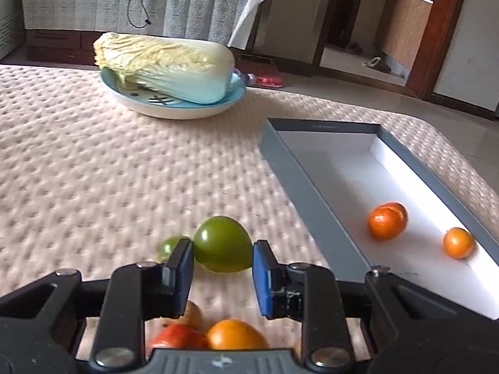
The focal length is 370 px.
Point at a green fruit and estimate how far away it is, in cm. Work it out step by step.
Pixel: (221, 242)
Opposite edges: (221, 216), (221, 273)
Size in pixels = 273 - 216 = 57 px
Physical size: about 2.5 cm
Depth = focal length * physical size / size in pixels = 370 * 2.5 / 57 = 16.2 cm
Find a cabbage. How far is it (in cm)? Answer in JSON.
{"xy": [166, 66], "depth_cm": 45.6}
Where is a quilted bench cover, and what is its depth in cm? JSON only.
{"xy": [4, 175], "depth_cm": 30.9}
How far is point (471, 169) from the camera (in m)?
0.505
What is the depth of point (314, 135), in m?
0.436
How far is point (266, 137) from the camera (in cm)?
40.8
